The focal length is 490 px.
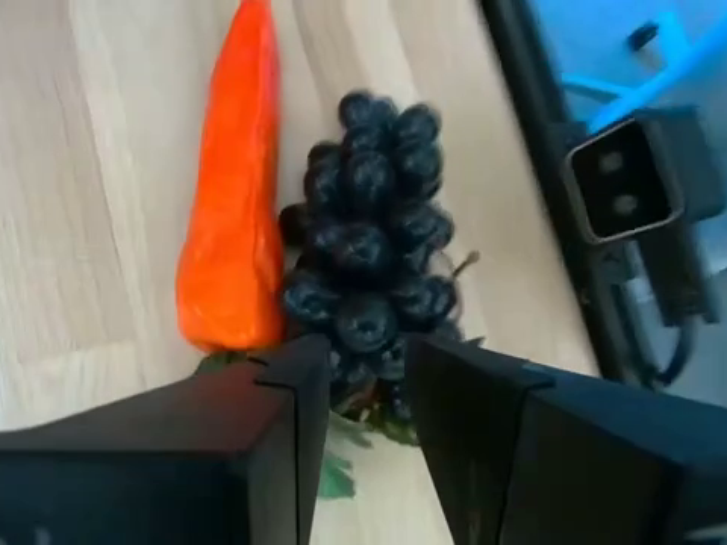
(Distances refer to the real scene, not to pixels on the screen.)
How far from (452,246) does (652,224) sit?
0.077m

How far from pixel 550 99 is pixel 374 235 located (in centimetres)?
14.9

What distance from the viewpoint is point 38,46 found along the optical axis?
0.645ft

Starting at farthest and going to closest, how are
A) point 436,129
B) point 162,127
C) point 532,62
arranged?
point 532,62, point 162,127, point 436,129

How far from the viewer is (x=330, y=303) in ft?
0.501

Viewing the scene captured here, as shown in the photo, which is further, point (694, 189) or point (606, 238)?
point (606, 238)

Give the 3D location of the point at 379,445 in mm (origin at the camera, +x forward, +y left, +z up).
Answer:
(198, -6, -70)

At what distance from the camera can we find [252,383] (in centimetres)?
6.7

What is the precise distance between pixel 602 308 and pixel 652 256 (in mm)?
34

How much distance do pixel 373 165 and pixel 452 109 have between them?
0.097m

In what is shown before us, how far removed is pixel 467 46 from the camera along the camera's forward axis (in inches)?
9.93

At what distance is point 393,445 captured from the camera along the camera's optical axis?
7.86 inches

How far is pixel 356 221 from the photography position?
0.161 m

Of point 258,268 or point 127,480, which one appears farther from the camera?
point 258,268

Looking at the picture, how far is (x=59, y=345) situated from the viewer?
0.175 metres

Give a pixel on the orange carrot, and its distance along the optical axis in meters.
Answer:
(232, 182), 0.170 meters

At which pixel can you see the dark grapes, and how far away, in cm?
[365,227], 15.6 cm

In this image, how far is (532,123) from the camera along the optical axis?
0.808 ft

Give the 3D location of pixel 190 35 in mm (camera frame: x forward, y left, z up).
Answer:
(216, 79, 107)
